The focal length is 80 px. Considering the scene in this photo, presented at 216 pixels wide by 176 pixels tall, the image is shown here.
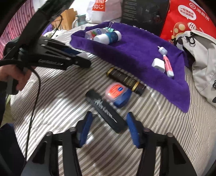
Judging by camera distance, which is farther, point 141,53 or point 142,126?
point 141,53

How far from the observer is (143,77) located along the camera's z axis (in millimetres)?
148

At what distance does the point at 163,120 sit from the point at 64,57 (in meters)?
0.187

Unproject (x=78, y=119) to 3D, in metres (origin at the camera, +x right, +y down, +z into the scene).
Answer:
(-0.048, 0.042, 0.119)

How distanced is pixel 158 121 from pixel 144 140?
0.240 ft

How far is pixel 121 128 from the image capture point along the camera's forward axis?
0.343ft

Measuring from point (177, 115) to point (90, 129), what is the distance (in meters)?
0.162

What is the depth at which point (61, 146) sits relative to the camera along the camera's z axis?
0.094 metres

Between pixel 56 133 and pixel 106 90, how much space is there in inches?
4.39

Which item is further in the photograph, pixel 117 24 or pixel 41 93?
pixel 117 24

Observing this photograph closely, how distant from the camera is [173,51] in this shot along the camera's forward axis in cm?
19.5

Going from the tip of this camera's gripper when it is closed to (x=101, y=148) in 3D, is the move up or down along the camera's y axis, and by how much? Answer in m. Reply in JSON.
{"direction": "down", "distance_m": 0.044}

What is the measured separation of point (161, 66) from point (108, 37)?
151 mm

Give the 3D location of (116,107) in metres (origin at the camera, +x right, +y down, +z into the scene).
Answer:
(0.011, 0.024, 0.126)

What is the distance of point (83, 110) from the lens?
12.6 cm

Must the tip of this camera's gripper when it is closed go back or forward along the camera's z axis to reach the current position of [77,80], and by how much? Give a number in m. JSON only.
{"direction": "forward", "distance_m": 0.027}

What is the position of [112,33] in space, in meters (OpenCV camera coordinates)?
(0.009, -0.163, 0.191)

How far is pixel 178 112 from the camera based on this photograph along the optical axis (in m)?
0.121

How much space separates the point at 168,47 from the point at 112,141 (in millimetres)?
322

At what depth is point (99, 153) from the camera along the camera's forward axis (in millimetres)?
94

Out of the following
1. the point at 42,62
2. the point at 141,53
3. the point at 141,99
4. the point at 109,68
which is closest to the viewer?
the point at 42,62

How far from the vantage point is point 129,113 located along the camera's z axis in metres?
0.109

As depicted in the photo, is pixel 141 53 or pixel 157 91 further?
pixel 141 53

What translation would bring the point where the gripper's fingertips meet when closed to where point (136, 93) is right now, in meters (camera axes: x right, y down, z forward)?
(0.046, -0.033, 0.013)

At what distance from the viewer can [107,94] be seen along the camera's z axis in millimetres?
125

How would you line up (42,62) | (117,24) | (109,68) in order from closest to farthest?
1. (42,62)
2. (109,68)
3. (117,24)

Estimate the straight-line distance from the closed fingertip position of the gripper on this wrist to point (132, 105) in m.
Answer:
0.039
